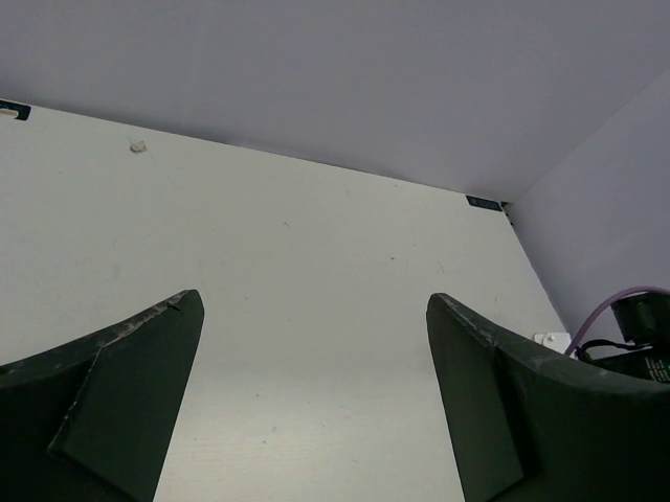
**What's the camera's distance to the spot at (39, 225), in meters? Number only.**
0.520

**how far away is the spot at (421, 184) from the camera in this shot
In meters, please. Number only.**
0.936

**How far does the spot at (126, 452) lie from the point of view of this shot, in meters? Number only.**
0.097

**Given 0.26 m, is the spot at (140, 17) nearer the camera than that?**
No.

**Depth estimate for the spot at (403, 359), please. In meters, please. Number only.**
0.635

**Is the spot at (445, 87) farther from the camera than the spot at (24, 356), or is it the other way around?**
spot at (445, 87)

**Please estimate how far the spot at (140, 17) lies from the spot at (39, 225). In meters, please. Number only.**
0.308

**what's the real distance the spot at (126, 452) to the spot at (24, 356)
In meters, please. Number only.**
0.440

